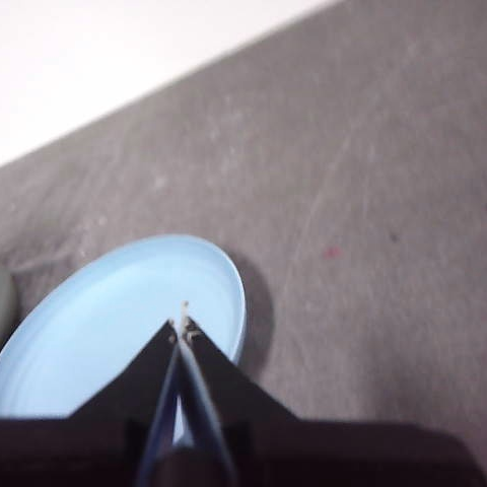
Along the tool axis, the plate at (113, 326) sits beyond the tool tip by 17.7 cm.
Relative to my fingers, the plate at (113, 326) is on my left.
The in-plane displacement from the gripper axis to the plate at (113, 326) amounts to 4.9 cm to the left and 10.8 cm down.
